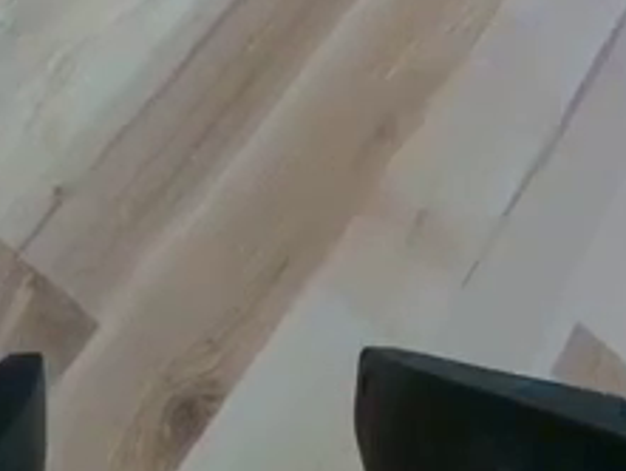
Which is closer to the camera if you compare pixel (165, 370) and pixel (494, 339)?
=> Pixel (165, 370)
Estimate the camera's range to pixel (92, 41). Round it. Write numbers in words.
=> Twenty-nine centimetres
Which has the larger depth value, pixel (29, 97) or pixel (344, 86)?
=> Pixel (344, 86)
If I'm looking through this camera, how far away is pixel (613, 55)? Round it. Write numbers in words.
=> Forty centimetres
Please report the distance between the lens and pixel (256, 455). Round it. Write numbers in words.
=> Twenty-eight centimetres
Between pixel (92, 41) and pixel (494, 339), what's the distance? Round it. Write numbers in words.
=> Seventeen centimetres
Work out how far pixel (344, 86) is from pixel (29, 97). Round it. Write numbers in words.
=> Eleven centimetres
